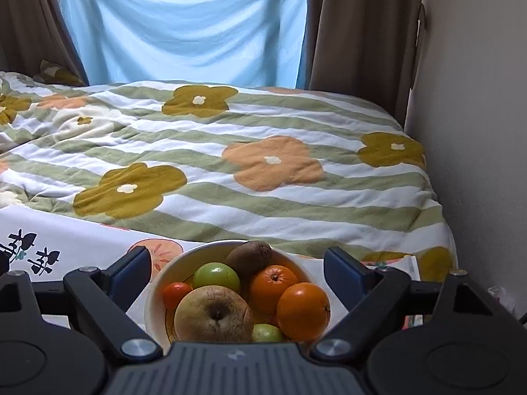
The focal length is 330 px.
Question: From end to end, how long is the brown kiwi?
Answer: 2.1 inches

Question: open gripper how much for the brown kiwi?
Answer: 1.5 inches

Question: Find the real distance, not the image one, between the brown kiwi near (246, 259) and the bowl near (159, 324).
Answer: 5.0 inches

